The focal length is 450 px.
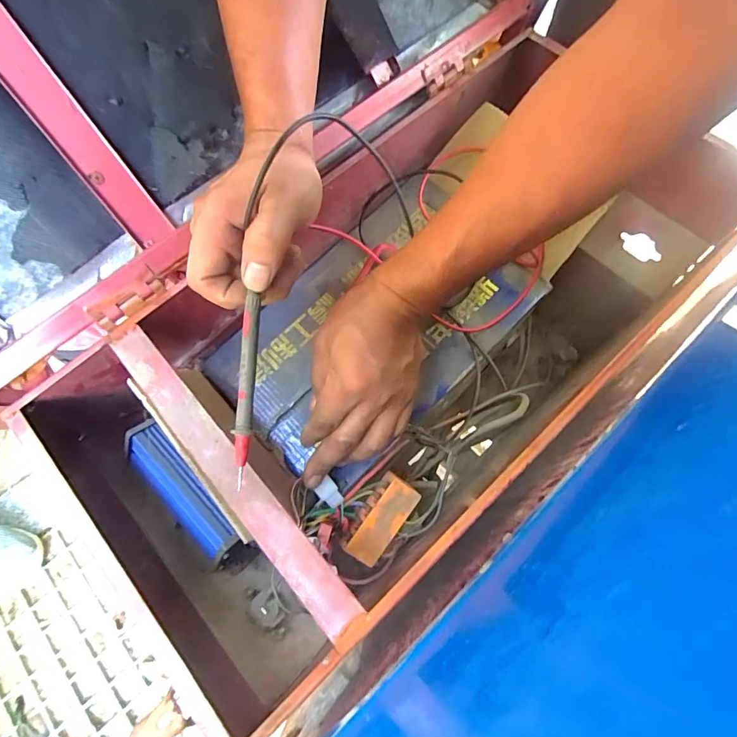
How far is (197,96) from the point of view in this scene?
32.6 centimetres

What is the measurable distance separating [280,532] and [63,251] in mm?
253

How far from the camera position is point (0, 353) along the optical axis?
0.298 metres

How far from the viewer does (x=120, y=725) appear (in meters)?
0.686

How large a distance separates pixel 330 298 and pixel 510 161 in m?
0.231

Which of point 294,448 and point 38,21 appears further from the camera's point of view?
point 294,448

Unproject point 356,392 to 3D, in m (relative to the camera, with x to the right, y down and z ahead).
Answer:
(-0.010, 0.017, 0.324)

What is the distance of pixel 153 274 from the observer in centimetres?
33.1

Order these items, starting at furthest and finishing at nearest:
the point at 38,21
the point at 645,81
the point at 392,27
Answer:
the point at 392,27
the point at 38,21
the point at 645,81

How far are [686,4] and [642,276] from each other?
0.340 metres

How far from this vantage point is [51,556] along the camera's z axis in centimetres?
74.1

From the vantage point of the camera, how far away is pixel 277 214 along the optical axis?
0.877 ft

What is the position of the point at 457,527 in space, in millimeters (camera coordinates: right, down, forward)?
(54, 98, 286)

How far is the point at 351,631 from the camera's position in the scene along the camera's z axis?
0.872 ft

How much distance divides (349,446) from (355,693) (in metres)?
0.156

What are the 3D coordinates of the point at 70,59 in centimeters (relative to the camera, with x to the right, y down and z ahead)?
(-20.5, -21.1, 28.9)

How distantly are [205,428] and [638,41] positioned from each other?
0.323 meters

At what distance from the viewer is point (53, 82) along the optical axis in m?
0.285

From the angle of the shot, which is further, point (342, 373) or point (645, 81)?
point (342, 373)

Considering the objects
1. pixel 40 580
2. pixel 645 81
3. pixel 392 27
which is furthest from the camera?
pixel 40 580

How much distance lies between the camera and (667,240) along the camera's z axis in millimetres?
482

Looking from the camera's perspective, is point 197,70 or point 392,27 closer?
point 197,70

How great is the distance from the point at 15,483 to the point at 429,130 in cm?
89.6
